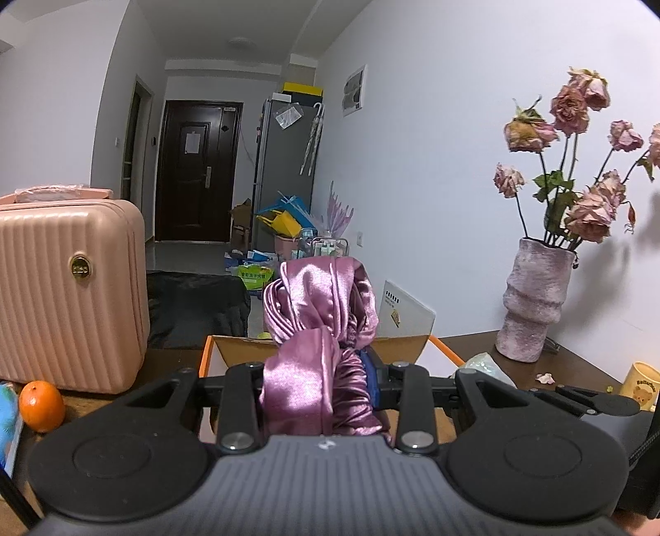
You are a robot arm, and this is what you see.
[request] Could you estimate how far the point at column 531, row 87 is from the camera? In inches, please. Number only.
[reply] 25.7
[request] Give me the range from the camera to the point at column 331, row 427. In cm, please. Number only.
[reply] 9.1
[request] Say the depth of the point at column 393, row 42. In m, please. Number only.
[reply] 1.416
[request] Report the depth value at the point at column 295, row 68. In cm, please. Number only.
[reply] 302.0
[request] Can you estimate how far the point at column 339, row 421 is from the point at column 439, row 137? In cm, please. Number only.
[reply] 129.9
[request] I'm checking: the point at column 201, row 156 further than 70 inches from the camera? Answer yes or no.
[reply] Yes
